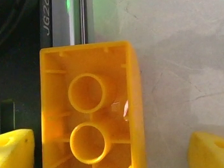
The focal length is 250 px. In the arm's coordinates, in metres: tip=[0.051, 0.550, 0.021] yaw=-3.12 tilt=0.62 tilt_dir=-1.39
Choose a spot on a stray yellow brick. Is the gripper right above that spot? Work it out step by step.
Stray yellow brick: pixel (88, 108)
Going straight down, the gripper lands at: (112, 145)
Gap right in the image: about -0.007 m
Gap up in the image: about 0.014 m
Image right, in the arm's axes = (cos(yaw), sin(yaw)) = (cos(-3.12), sin(-3.12)) = (-1.000, -0.022)
Image up, in the arm's axes = (-sin(yaw), cos(yaw)) = (0.022, -1.000)
Move = gap right * image right + gap up * image up = -0.007 * (-1.000, -0.022) + 0.014 * (0.022, -1.000) = (0.007, -0.014) m
Goal = tip + move = (0.051, 0.550) + (0.007, -0.014) = (0.058, 0.536) m
Distance to move = sqrt(0.007^2 + (-0.014)^2) = 0.016 m
Lined up (within 0.02 m)? 0.016 < 0.02, so yes
